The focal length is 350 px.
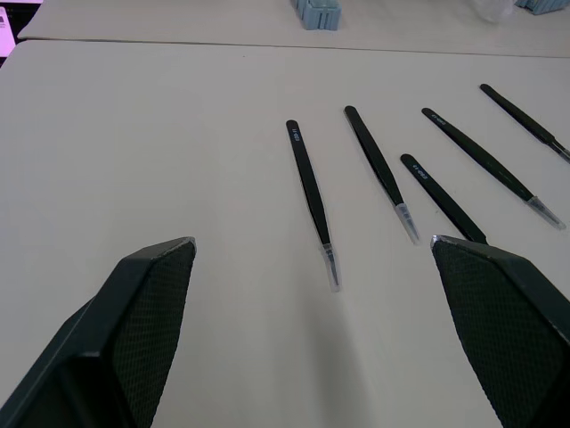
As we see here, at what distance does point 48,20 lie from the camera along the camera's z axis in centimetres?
28.6

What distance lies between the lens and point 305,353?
0.135m

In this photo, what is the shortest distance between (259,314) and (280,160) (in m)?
0.092

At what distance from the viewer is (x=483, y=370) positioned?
0.249 feet

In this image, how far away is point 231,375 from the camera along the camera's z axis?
0.125m

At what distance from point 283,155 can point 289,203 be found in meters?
0.036

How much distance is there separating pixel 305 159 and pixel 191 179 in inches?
2.52

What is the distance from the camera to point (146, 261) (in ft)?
0.235

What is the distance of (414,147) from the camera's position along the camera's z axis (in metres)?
0.213

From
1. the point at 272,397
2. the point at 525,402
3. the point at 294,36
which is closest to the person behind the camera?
the point at 525,402

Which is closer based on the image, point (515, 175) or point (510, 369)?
point (510, 369)

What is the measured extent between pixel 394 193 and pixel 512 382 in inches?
5.16

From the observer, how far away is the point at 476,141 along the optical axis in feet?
0.729

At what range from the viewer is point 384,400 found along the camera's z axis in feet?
0.410

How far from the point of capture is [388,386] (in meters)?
0.128

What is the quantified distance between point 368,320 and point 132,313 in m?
0.106

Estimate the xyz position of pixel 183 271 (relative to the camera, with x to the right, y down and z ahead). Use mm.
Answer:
(-26, 15, 90)

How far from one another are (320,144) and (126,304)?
0.166 m

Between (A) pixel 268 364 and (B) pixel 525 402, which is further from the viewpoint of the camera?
(A) pixel 268 364

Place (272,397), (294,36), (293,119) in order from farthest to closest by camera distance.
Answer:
(294,36), (293,119), (272,397)

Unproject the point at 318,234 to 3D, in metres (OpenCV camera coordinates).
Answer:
(0.016, 0.010, 0.171)

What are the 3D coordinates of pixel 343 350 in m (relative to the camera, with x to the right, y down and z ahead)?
(0.022, 0.054, 0.136)

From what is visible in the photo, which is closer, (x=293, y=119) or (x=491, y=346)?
(x=491, y=346)
